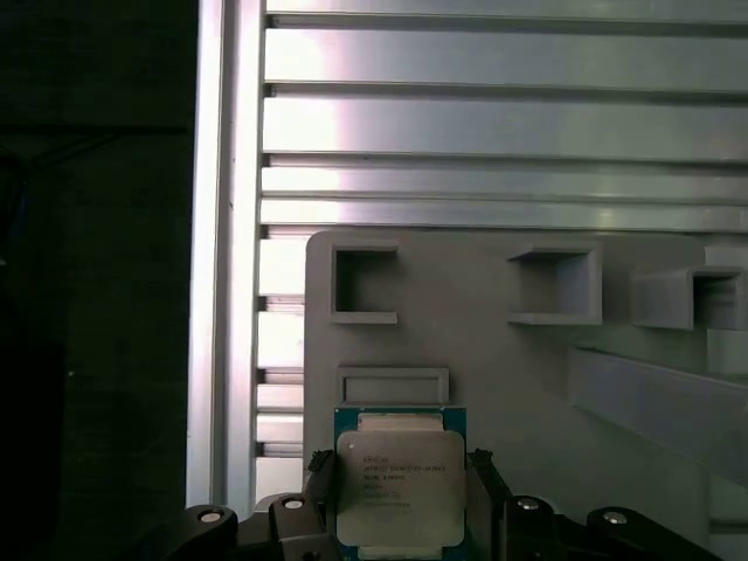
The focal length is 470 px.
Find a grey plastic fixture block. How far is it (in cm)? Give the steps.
Position in the image: (705, 297)
Endpoints: (690, 268), (690, 330)
Apparent size = 330 - 268 = 62 px
Real size ~ 2.8 cm
Depth = focal length * real size / apparent size = 470 * 2.8 / 62 = 21.2 cm
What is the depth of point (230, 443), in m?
0.253
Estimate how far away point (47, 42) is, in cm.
111.6
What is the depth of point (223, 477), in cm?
25.4
